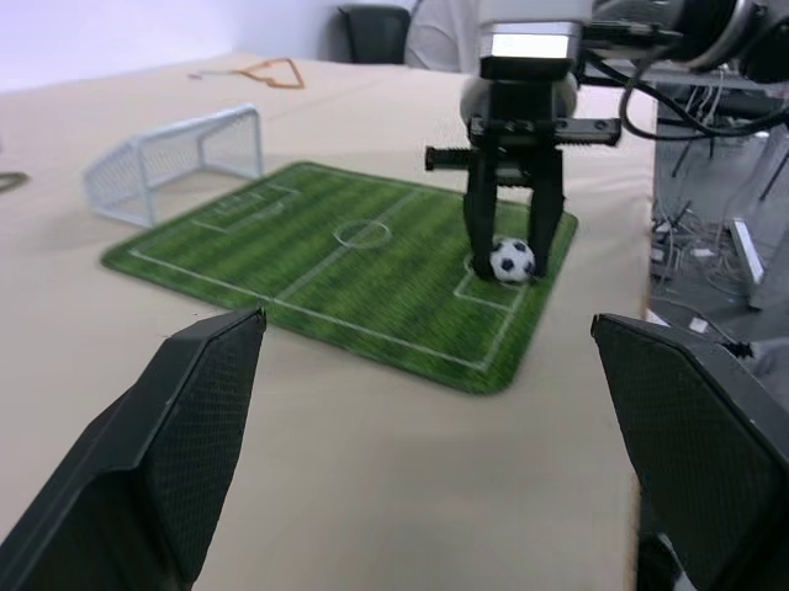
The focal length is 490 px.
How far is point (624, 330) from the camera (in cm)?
9.1
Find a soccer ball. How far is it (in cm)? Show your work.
Position in the image: (511, 257)
Opposite edges: (491, 260), (534, 260)
Size in pixels = 534 - 491 = 43 px
Physical size ≈ 2.2 cm
Depth = focal length × physical size / size in pixels = 490 × 2.2 / 43 = 25.1 cm
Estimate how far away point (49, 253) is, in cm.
27.9
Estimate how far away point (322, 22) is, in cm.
105.6
